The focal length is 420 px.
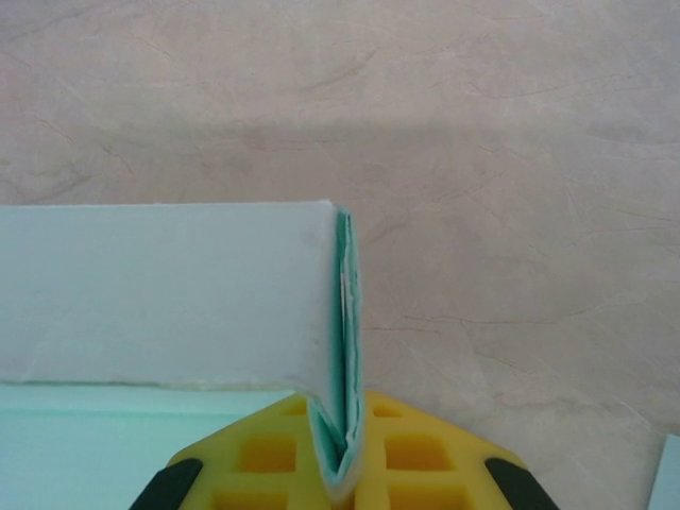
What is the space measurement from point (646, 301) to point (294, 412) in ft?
0.65

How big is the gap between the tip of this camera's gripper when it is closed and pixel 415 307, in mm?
141

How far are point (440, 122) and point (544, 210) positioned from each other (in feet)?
0.28

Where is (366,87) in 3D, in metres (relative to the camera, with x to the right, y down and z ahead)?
(0.022, -0.119, 0.294)

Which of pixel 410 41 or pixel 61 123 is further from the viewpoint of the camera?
pixel 61 123

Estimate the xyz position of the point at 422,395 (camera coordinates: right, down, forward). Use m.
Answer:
(0.044, 0.070, 0.209)

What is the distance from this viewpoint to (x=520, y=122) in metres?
0.25

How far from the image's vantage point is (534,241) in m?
0.22

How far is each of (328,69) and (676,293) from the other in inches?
10.04

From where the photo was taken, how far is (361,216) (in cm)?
25.6

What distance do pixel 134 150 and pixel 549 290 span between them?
0.31 metres

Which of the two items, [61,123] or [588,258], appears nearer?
[588,258]

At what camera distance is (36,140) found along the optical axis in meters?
0.37

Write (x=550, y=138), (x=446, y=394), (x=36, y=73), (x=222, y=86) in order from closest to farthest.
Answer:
(x=446, y=394) → (x=550, y=138) → (x=222, y=86) → (x=36, y=73)

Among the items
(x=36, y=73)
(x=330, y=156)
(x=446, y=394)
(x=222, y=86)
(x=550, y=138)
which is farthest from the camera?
(x=36, y=73)

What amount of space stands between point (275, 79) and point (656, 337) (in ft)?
0.95

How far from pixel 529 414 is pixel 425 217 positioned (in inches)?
4.58

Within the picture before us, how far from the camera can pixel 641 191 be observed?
0.22 meters

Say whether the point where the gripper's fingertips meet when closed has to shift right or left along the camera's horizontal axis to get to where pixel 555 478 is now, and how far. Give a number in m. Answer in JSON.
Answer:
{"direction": "right", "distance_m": 0.096}

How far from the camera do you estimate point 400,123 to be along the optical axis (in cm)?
27.4

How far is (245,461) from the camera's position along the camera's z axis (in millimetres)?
67

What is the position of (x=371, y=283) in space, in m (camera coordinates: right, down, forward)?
(0.021, 0.015, 0.238)

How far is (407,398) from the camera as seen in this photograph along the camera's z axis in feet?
0.69

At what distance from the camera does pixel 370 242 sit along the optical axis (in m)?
0.25

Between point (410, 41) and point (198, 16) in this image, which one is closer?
point (410, 41)

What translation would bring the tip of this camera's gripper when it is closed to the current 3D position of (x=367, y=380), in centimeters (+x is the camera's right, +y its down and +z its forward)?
(1.5, 3.0, 12.6)

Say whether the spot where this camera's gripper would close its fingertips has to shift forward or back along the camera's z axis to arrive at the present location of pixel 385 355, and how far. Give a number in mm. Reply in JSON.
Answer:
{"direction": "forward", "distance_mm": 129}
